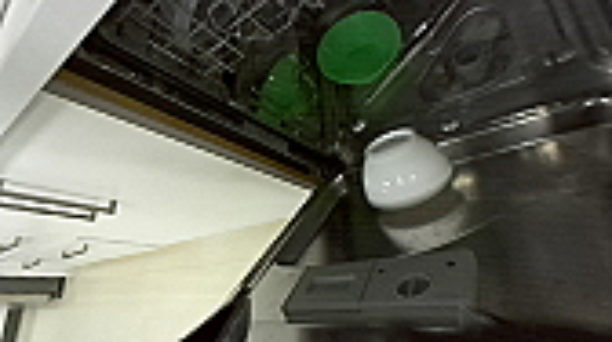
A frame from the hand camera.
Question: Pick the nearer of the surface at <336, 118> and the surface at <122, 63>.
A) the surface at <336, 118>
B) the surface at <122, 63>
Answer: B)

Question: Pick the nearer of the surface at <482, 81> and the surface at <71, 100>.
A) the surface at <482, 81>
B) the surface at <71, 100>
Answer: B)

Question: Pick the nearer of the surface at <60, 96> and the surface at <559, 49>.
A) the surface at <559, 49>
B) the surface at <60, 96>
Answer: B)

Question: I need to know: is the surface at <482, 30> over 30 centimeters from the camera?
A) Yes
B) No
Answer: A)

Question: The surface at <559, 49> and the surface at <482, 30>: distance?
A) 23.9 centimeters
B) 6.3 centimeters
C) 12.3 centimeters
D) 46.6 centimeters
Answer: C)

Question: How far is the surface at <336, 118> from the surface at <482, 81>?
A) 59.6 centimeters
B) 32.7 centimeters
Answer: B)

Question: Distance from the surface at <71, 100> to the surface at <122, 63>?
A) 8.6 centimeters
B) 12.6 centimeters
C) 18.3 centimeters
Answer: A)

